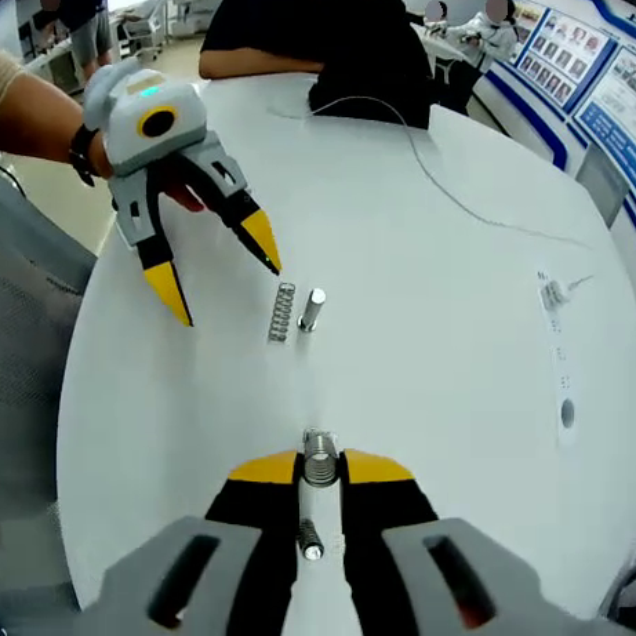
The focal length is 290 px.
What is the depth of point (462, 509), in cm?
21.4
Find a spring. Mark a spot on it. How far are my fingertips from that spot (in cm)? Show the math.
Where the fingertips would meet: at (330, 447), depth ≈ 12.5 cm
Spring: at (283, 304), depth ≈ 25.9 cm
Ahead = object depth − fingertip depth = 25.9 − 12.5 = 13.4 cm
Right of the fingertips ≈ -3.8 cm
Down from the fingertips ≈ -7.1 cm
Total distance = √(ahead² + right² + down²) = √(13.4² + (-3.8)² + (-7.1)²) = 15.6 cm
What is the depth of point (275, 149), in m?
0.35
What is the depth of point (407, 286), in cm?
29.6
